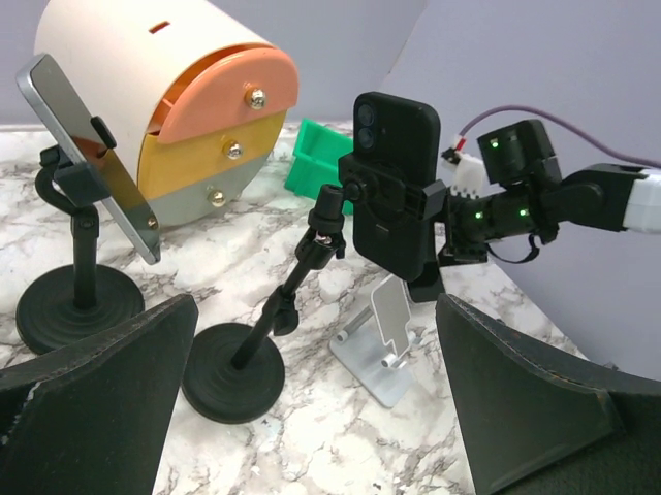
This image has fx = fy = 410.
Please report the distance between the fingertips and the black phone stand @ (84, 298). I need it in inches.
13.3 inches
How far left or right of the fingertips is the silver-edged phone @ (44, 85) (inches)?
6.3 inches to the left
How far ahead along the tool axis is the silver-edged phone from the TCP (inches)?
5.6 inches
